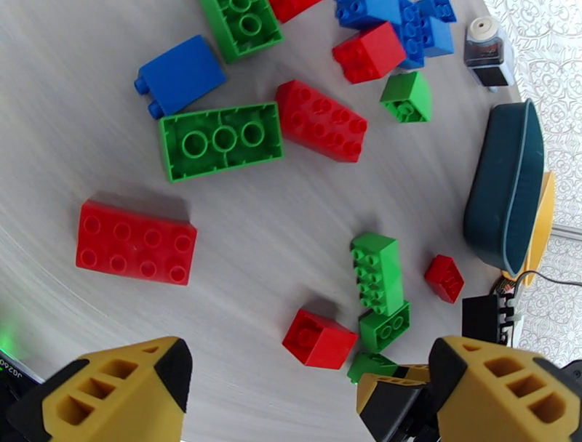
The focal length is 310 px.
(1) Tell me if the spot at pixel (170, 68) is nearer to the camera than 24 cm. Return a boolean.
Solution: true
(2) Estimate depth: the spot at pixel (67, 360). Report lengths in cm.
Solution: roughly 12.7 cm
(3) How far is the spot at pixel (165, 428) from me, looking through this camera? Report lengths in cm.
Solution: roughly 6.7 cm
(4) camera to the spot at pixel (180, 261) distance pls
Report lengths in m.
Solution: roughly 0.148 m
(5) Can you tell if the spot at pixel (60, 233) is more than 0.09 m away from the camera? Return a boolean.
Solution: true
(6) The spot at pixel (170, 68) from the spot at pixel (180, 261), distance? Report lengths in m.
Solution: roughly 0.100 m
